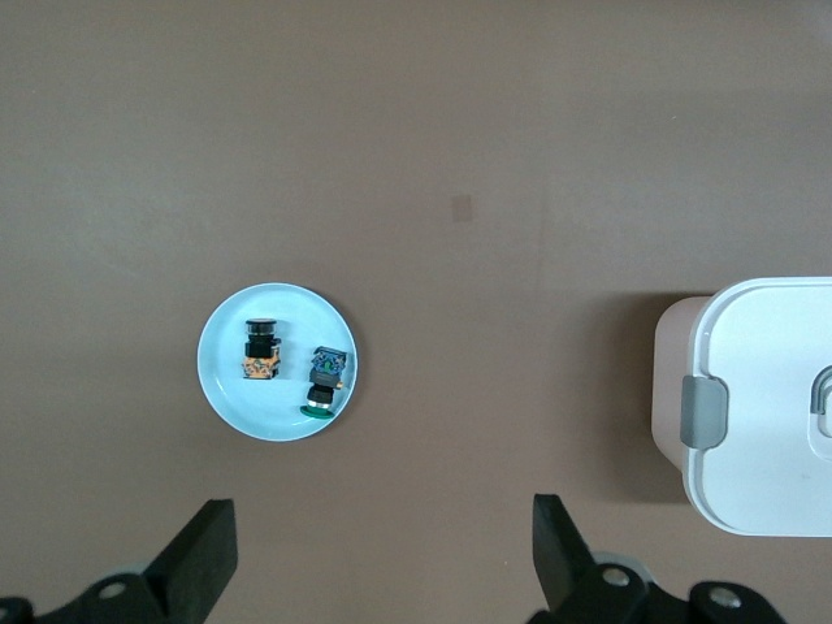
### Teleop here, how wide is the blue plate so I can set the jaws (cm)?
around 18.5 centimetres

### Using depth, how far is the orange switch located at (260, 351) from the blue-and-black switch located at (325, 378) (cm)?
around 7.9 centimetres

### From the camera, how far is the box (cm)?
around 44.3 centimetres

